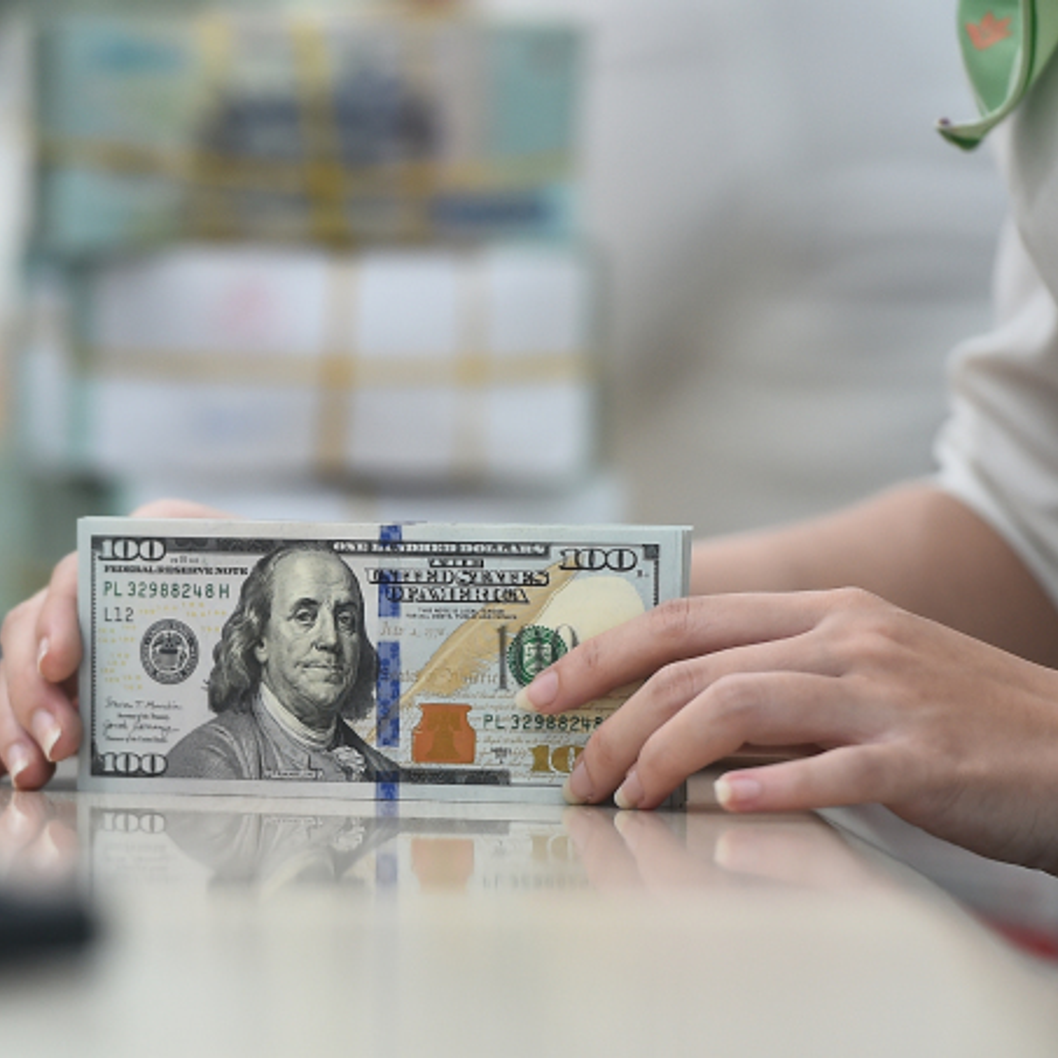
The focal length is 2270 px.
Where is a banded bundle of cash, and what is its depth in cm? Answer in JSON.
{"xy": [349, 655], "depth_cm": 58.4}
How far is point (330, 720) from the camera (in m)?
0.582
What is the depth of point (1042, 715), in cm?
54.2
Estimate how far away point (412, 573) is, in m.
0.581
